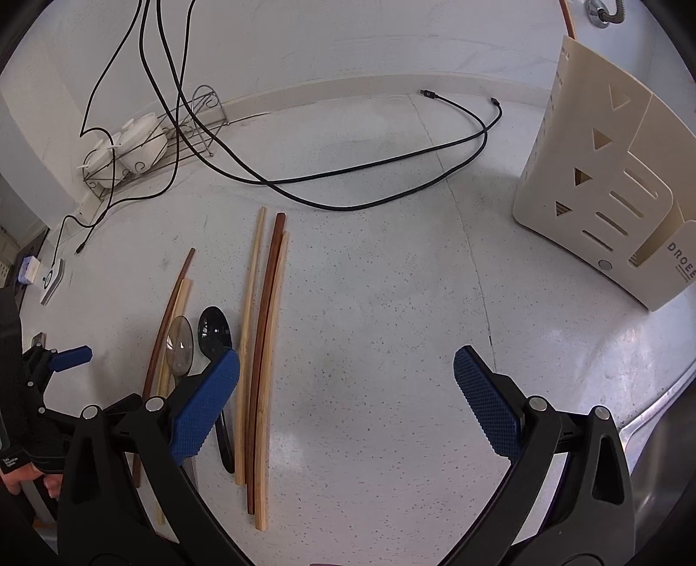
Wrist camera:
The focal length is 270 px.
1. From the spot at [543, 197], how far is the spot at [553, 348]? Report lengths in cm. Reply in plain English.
A straight line from the spot at [543, 197] to the spot at [553, 348] would be 11.7 cm long.
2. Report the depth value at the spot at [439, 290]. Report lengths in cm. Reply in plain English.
In this image, the depth of the spot at [439, 290] is roughly 18.7 cm.
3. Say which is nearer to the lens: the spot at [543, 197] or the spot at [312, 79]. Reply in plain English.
Of the spot at [312, 79] and the spot at [543, 197], the one nearer the lens is the spot at [543, 197].
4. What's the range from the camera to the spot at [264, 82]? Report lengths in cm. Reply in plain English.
The spot at [264, 82] lies at roughly 32.2 cm from the camera.
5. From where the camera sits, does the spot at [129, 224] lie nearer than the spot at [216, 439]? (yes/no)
no
